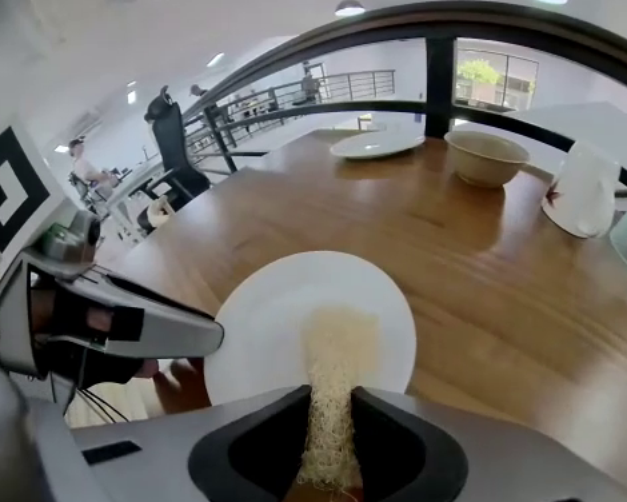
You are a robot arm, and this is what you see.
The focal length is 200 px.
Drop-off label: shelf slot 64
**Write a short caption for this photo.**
A gripper holds a bundle of pale, noodle-like strands over a round dish.

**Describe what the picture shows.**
A gripper with black fingers holds pale, stringy strands over a white plate on a wooden table, with a bowl, another plate and a pitcher further back in a bright office-like space.

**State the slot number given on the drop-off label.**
The drop-off label gives slot 64.

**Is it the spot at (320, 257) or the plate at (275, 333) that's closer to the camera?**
plate at (275, 333)

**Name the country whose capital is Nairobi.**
Kenya

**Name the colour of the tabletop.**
Brown

